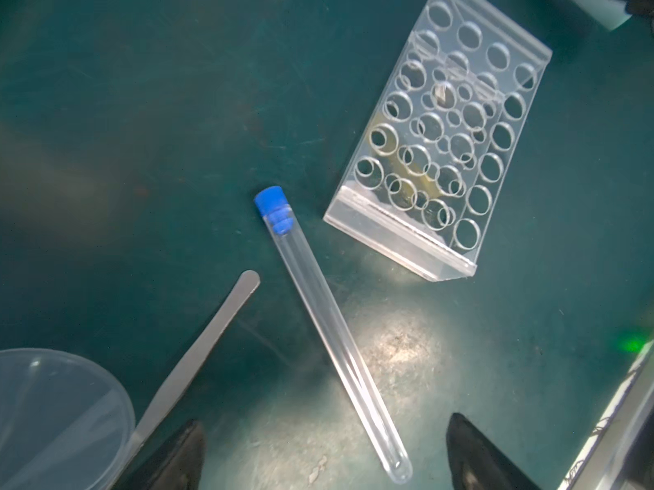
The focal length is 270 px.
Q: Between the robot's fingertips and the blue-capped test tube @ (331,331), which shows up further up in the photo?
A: The blue-capped test tube @ (331,331).
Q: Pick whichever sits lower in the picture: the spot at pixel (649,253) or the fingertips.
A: The fingertips.
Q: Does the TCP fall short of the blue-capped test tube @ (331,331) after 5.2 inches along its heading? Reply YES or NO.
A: NO.
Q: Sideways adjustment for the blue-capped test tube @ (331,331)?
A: 0.2 inches to the right.
